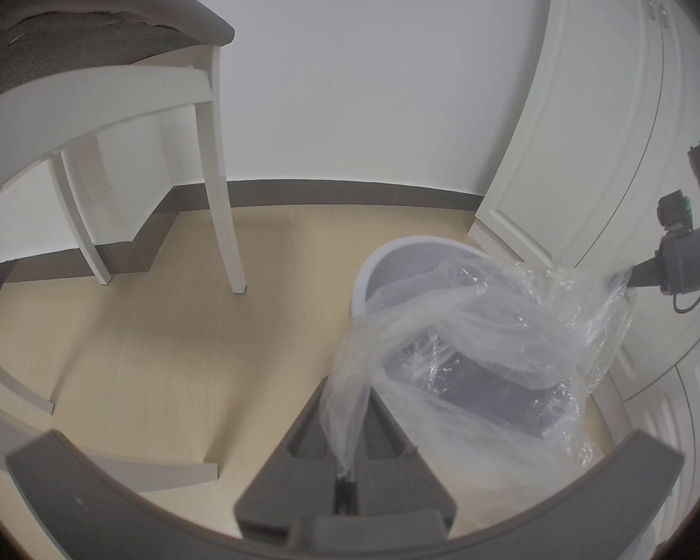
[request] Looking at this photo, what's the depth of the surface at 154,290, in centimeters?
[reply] The surface at 154,290 sits about 36.1 centimeters away.
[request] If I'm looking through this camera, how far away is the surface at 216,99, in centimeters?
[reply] Maybe 17.5 centimeters.
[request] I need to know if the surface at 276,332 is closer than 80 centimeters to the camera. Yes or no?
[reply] yes
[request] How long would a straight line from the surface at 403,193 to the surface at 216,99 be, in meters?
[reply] That's roughly 0.743 meters.
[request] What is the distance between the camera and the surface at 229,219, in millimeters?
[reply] 302 millimeters, roughly.
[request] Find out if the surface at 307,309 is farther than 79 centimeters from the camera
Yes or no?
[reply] no
